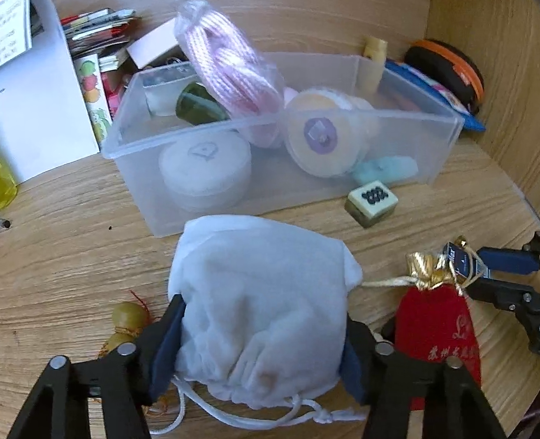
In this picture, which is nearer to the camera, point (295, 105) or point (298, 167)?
point (298, 167)

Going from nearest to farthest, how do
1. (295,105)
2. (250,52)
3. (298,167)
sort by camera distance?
(250,52) → (298,167) → (295,105)

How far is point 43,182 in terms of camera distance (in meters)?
0.20

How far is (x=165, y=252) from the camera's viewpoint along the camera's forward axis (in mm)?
151

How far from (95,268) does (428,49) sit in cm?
51.9

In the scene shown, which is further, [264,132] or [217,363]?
[264,132]

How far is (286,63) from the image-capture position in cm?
23.9

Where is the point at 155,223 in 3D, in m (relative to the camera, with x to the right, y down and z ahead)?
(-0.072, 0.002, 0.147)

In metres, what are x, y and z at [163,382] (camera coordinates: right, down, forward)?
(-0.035, 0.053, 0.065)

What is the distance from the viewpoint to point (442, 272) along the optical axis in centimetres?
11.8

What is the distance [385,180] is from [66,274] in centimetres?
25.8

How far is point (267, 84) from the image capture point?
3.86 inches

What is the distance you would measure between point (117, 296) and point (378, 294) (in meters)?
0.16

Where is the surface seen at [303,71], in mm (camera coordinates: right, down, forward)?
(40, -169, 252)

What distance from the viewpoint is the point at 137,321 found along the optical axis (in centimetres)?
10.5

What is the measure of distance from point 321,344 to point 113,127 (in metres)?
0.14

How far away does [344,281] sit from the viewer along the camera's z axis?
99 millimetres

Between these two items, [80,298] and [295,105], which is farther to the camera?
[295,105]

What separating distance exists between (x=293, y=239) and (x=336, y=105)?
0.10 meters

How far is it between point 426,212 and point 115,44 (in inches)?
13.60

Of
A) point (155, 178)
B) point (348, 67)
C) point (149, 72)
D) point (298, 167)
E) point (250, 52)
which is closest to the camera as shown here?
point (250, 52)

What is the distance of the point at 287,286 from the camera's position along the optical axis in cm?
9.0

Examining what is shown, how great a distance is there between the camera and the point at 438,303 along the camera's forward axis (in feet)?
0.35
